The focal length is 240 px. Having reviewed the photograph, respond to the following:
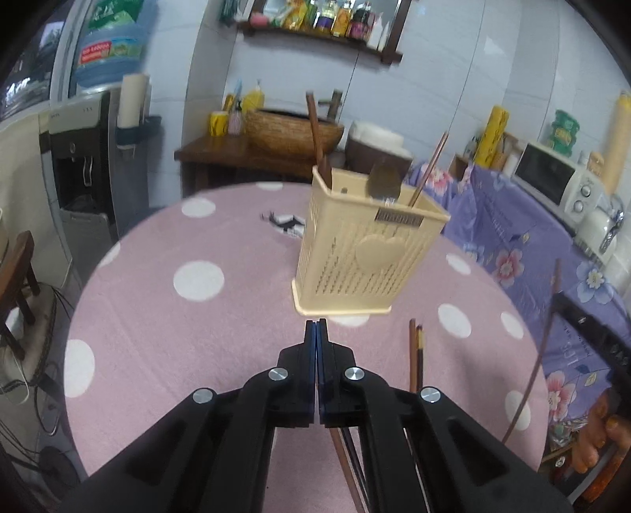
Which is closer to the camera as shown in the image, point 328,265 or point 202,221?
point 328,265

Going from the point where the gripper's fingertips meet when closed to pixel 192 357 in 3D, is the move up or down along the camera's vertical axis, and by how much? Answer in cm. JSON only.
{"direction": "down", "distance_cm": 5.7}

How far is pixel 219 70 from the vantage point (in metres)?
0.742

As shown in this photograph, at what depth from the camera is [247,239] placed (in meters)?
0.374

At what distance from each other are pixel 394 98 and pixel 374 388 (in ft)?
4.239

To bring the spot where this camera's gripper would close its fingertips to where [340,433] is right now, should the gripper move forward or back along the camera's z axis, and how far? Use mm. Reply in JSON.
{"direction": "forward", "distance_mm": 51}

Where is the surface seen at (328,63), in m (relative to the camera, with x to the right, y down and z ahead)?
(0.059, -0.944, 0.844)

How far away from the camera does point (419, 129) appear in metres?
1.052

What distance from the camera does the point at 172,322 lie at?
227 mm

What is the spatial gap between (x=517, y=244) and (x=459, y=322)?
0.641 meters

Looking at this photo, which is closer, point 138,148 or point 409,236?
point 409,236

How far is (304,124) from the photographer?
0.683 meters

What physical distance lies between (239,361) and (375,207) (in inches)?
7.60

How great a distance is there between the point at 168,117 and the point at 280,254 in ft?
2.490

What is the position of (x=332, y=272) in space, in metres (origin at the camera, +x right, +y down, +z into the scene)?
(0.016, 0.008, 0.247)

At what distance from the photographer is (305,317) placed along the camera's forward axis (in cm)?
28.1

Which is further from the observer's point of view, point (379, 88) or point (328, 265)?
point (379, 88)

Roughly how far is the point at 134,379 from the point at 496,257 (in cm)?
108.0

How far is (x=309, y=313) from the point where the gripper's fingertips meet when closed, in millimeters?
155

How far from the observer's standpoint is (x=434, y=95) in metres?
0.919

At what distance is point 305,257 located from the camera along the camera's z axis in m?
0.260

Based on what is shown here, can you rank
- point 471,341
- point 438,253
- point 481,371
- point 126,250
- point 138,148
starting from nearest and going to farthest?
point 481,371
point 126,250
point 471,341
point 438,253
point 138,148

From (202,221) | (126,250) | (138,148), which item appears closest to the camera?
(126,250)

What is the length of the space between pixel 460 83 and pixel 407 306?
1.319 m

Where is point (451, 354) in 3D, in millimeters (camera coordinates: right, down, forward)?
(187, 123, 279)

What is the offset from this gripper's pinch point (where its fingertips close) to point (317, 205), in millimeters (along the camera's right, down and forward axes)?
(1, -88, 83)

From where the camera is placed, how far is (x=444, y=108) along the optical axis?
0.956 m
